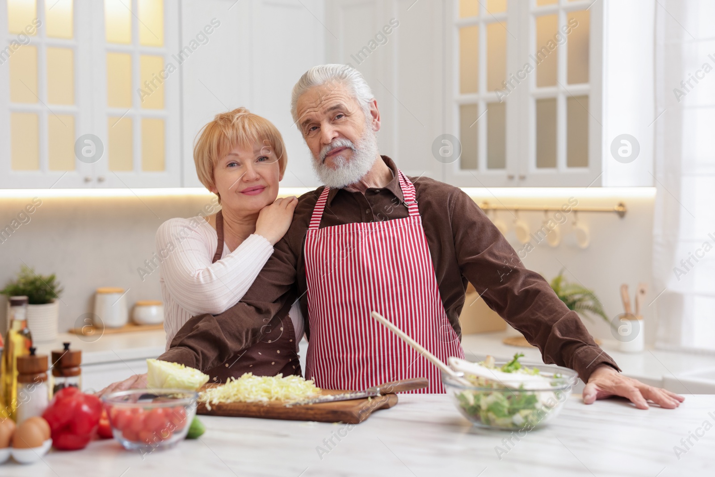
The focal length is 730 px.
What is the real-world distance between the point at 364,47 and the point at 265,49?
452 millimetres

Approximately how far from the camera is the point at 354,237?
1.86 m

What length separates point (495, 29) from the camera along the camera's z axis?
3004mm

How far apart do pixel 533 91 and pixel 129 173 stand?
65.4 inches

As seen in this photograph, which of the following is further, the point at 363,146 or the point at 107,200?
the point at 107,200

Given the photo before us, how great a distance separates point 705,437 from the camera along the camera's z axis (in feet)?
3.95

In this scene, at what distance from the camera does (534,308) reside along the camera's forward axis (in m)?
1.64

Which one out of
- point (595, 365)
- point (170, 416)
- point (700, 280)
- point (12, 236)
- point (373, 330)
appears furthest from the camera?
point (12, 236)

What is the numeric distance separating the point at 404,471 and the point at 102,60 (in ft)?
7.88

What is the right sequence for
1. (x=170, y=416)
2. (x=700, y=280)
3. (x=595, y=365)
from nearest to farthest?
1. (x=170, y=416)
2. (x=595, y=365)
3. (x=700, y=280)

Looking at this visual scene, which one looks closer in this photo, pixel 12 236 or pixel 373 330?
pixel 373 330

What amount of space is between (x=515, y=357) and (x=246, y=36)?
7.78 feet

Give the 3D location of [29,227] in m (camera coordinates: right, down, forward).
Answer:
(-1.43, -0.05, 3.20)

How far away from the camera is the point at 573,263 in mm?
3189

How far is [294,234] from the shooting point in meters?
1.90

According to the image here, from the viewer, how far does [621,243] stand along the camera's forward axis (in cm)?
301

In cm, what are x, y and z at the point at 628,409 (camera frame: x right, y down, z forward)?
(50, 32, 135)

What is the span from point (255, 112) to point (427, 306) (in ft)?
5.59

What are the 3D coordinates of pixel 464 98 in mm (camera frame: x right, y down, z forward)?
(451, -592, 3105)

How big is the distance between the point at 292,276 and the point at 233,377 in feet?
1.06

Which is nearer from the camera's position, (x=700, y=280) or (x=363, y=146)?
(x=363, y=146)

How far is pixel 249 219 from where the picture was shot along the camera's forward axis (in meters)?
1.94

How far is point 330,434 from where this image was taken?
1215 millimetres
